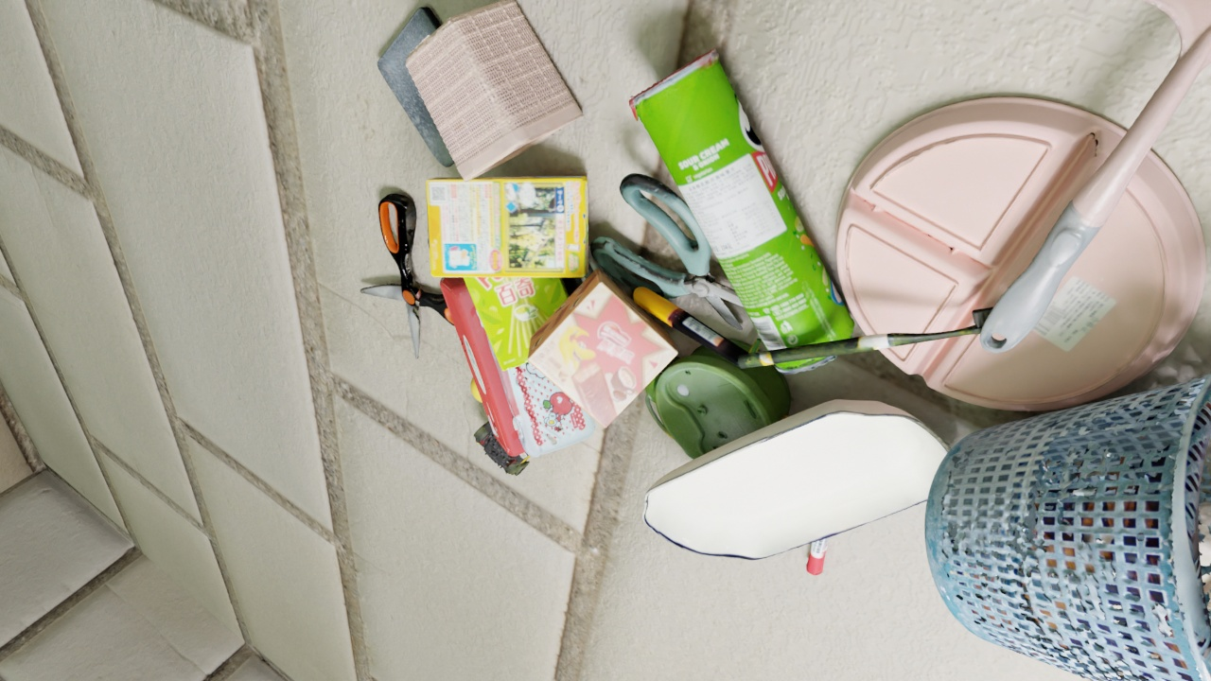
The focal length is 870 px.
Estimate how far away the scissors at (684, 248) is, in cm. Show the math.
Edges: (592, 252), (744, 326)
Actual size across the line of sight: about 13.9 cm
Apparent size = sqrt((744 - 592)^2 + (326 - 252)^2) = 169 px
Distance = focal length * actual size / apparent size = 870 * 13.9 / 169 = 71.6 cm
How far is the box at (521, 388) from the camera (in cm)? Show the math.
Edges: (441, 282), (585, 439)
Actual size across the line of sight: about 22.2 cm
Apparent size = sqrt((585 - 441)^2 + (439 - 282)^2) = 213 px
Distance = focal length * actual size / apparent size = 870 * 22.2 / 213 = 90.7 cm
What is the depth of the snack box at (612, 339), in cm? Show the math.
Edges: (557, 309), (644, 389)
Actual size across the line of sight: about 10.4 cm
Apparent size = sqrt((644 - 557)^2 + (389 - 309)^2) = 118 px
Distance = focal length * actual size / apparent size = 870 * 10.4 / 118 = 76.7 cm
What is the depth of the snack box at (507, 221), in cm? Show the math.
Edges: (427, 225), (588, 225)
Actual size across the line of sight: about 14.1 cm
Apparent size = 588 - 427 = 161 px
Distance = focal length * actual size / apparent size = 870 * 14.1 / 161 = 76.2 cm
